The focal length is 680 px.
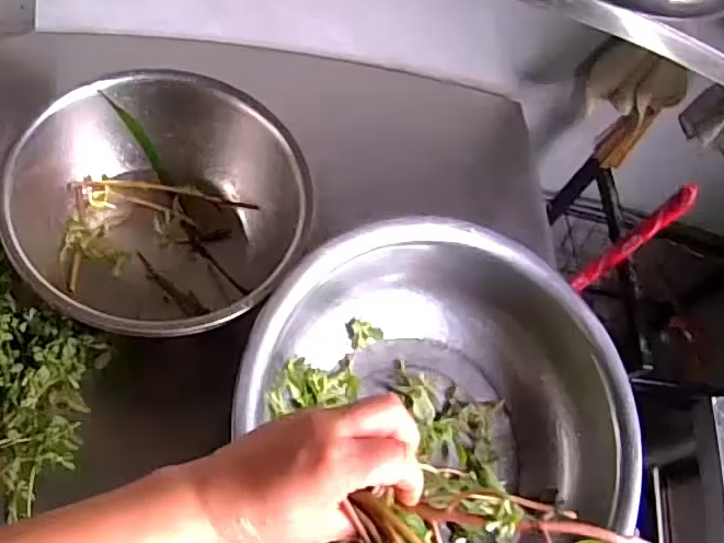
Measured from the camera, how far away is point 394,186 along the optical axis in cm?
80.2

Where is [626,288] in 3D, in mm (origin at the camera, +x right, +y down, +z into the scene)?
(368, 7, 875)

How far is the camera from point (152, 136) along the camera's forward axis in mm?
653

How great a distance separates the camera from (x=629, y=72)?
0.748 m

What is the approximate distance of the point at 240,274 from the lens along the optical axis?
0.664m

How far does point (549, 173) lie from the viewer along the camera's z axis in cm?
104.5

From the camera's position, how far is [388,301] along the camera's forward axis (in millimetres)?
677

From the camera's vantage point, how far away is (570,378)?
0.649 meters

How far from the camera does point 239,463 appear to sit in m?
0.332

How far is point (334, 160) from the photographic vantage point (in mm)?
789
